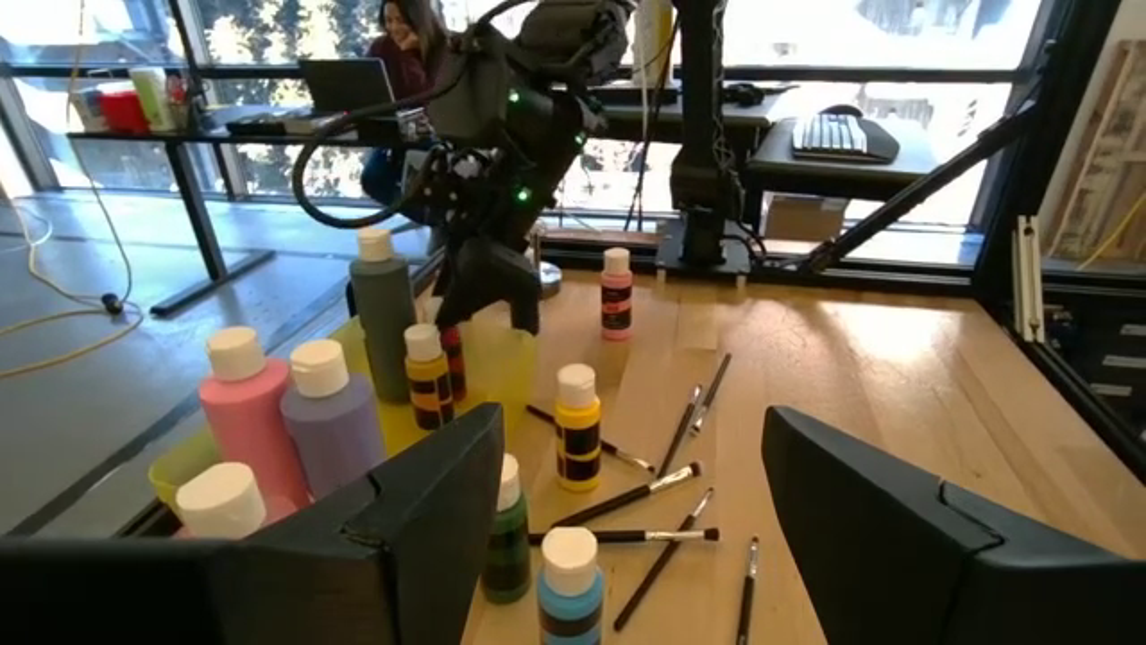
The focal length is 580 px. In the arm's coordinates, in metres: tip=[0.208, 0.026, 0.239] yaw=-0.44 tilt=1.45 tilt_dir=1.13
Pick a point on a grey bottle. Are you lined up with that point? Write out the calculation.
Grey bottle: at (380, 269)
Spot straight below the gripper: below the picture
Error right in the picture ≈ -0.177 m
Error up in the picture ≈ 0.369 m
Picture right, in the arm's axes = (cos(yaw), sin(yaw)) = (cos(-0.44), sin(-0.44)) = (0.905, -0.426)
Picture up, in the arm's axes = (-sin(yaw), cos(yaw)) = (0.426, 0.905)
Move = error right × picture right + error up × picture up = -0.177 × (0.905, -0.426) + 0.369 × (0.426, 0.905) = (-0.003, 0.409) m
Target = tip + move = (0.208, 0.026) + (-0.003, 0.409) = (0.205, 0.435) m
Distance to move = √((-0.003)² + 0.409²) = 0.409 m
Lined up (within 0.02 m)? 0.409 ≥ 0.02, so no
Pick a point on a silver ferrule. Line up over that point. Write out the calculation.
Silver ferrule: at (683, 475)
Spot straight below the gripper: below the picture
Error right in the picture ≈ 0.077 m
Error up in the picture ≈ 0.269 m
Picture right, in the arm's axes = (cos(yaw), sin(yaw)) = (cos(-0.44), sin(-0.44)) = (0.905, -0.426)
Picture up, in the arm's axes = (-sin(yaw), cos(yaw)) = (0.426, 0.905)
Move = error right × picture right + error up × picture up = 0.077 × (0.905, -0.426) + 0.269 × (0.426, 0.905) = (0.184, 0.211) m
Target = tip + move = (0.208, 0.026) + (0.184, 0.211) = (0.392, 0.237) m
Distance to move = √(0.184² + 0.211²) = 0.280 m
Lined up to begin with (within 0.02 m)? 0.280 ≥ 0.02, so no
